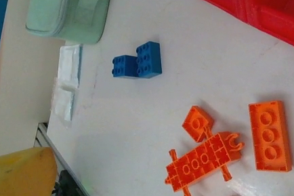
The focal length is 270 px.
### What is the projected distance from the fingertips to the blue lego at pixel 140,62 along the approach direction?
0.28m.

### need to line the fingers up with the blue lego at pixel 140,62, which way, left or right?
Left.

